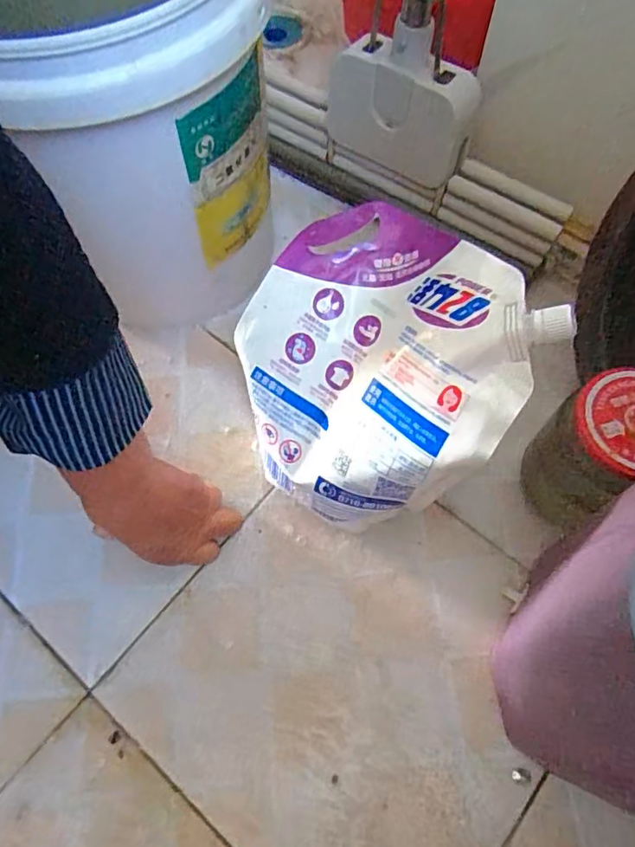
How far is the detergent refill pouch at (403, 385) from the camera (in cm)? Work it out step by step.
Endpoints: (467, 241), (293, 499)
Physical span ~ 23.4 cm
Apparent span = sqrt((467 - 293)**2 + (499 - 241)**2) = 311 px
Focal length ~ 550 px
Depth = focal length * physical span / apparent span = 550 * 23.4 / 311 = 41.4 cm
